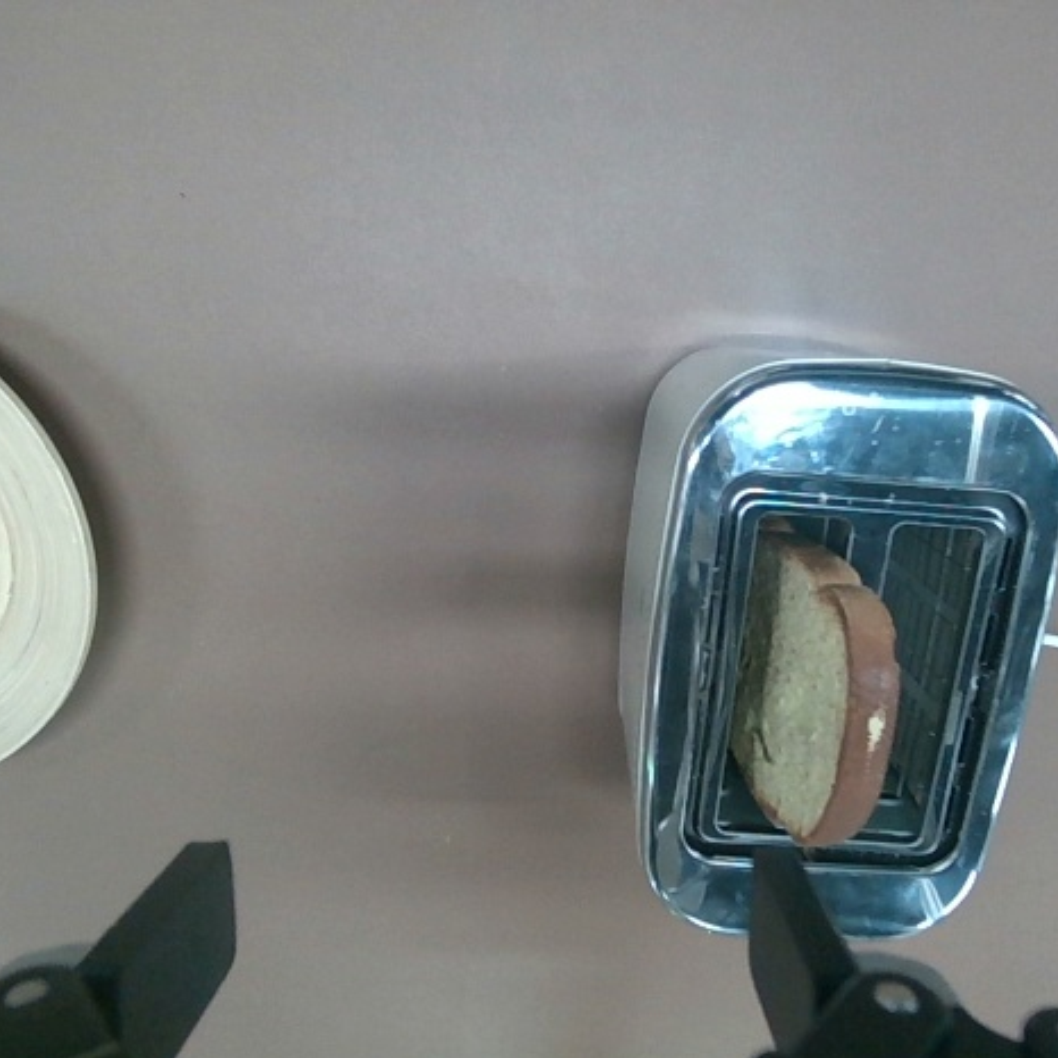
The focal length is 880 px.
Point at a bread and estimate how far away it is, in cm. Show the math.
Location: (813, 720)
Opposite edges: (798, 839), (835, 555)
Size in the image = √((835 - 798)² + (839 - 555)²) = 286 px
Physical size ≈ 10.7 cm
Distance = focal length × physical size / size in the image = 880 × 10.7 / 286 = 32.9 cm
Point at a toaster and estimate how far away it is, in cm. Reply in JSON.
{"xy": [925, 471], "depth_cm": 32.9}
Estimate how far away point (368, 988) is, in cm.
61.3
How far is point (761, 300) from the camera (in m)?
0.49
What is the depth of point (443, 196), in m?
0.48
